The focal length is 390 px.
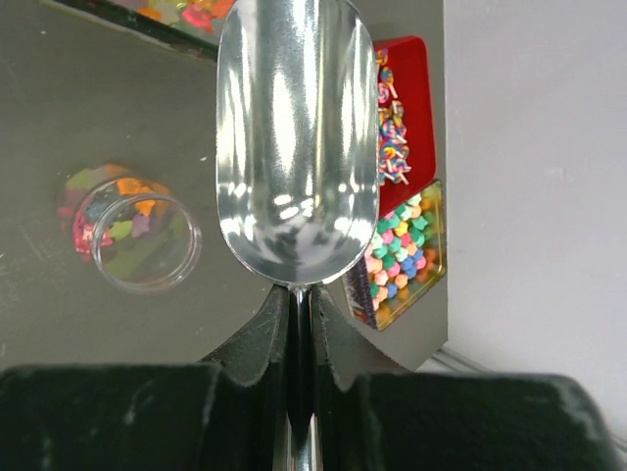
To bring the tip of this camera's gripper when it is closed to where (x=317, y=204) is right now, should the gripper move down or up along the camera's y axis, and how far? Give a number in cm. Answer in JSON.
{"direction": "up", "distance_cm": 3.1}

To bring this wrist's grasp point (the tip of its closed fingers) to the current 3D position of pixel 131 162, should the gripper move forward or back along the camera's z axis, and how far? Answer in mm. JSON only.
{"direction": "forward", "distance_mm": 181}

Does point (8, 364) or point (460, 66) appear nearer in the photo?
point (8, 364)

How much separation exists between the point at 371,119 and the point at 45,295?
318 millimetres

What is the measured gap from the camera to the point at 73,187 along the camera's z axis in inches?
12.07

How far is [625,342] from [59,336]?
2.268 ft

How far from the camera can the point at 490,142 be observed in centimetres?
56.5

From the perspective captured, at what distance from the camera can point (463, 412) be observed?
1.23 inches

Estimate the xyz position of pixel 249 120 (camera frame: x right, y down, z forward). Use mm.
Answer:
(-19, -36, 116)

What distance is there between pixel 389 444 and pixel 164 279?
244mm

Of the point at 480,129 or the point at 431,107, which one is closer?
the point at 431,107

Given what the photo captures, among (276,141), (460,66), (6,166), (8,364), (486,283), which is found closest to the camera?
(276,141)

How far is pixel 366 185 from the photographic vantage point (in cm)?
12.4

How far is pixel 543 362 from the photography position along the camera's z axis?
2.126ft

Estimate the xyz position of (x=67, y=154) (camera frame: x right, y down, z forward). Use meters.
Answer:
(-0.193, -0.066, 0.298)

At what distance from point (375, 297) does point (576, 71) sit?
14.97 inches

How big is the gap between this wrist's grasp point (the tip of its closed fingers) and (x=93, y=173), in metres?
0.253

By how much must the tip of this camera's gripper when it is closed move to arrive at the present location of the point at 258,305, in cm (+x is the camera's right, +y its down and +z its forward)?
(-6.2, 6.0, 31.0)

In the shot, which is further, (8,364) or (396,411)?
(8,364)

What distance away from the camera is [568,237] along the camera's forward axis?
1.752 ft

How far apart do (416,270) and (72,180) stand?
1.621 feet

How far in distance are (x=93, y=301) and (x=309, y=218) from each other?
0.981 ft

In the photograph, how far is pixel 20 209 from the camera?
0.288 meters

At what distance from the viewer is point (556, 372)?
2.084 ft

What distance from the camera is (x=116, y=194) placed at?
1.064 feet

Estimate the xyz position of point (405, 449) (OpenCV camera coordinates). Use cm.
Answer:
(0.7, 1.6, 2.9)

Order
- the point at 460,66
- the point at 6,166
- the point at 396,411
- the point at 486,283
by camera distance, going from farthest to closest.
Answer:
the point at 486,283
the point at 460,66
the point at 6,166
the point at 396,411
